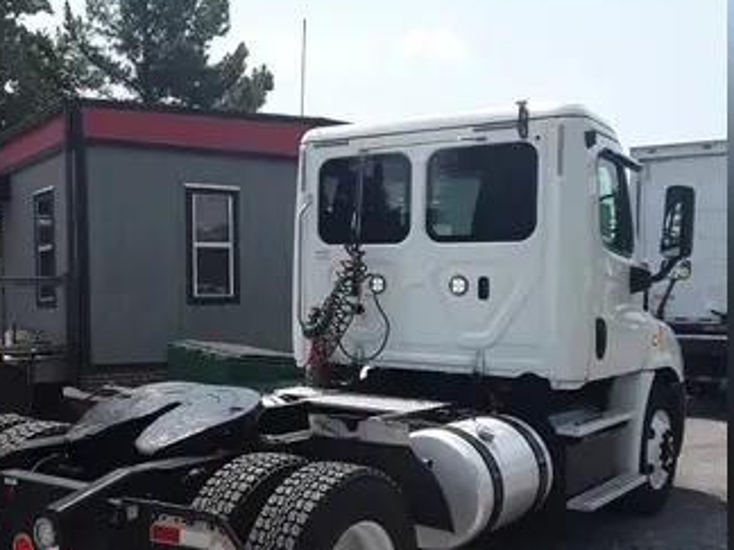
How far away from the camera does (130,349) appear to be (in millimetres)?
10555

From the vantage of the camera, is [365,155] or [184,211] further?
[184,211]

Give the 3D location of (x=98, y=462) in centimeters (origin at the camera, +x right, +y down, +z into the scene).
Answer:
(-128, 90, 455)

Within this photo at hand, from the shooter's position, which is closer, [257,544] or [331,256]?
[257,544]

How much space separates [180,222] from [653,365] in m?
5.56

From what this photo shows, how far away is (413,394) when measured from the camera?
265 inches

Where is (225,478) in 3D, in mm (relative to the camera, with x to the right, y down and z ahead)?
(-574, 825, 3889)

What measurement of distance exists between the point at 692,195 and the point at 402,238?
2113 millimetres

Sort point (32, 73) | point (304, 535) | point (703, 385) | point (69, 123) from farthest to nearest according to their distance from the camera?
point (32, 73) → point (703, 385) → point (69, 123) → point (304, 535)

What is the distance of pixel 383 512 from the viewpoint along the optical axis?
405cm

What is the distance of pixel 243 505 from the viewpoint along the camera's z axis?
147 inches

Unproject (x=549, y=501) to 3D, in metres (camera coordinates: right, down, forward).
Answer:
(1.22, 1.52, 6.60)

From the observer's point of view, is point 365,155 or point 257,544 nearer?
point 257,544

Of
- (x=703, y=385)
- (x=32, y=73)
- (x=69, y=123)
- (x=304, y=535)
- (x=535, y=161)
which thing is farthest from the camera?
(x=32, y=73)

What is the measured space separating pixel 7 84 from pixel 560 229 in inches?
1193

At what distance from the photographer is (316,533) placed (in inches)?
142

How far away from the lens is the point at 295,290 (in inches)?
280

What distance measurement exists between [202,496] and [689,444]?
853 cm

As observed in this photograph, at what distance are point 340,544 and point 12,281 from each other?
8038mm

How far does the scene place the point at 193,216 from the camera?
11.0 metres

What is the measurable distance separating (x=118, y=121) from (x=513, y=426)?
6392 millimetres

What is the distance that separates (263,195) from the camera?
1154 centimetres

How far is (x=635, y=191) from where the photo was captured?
729cm
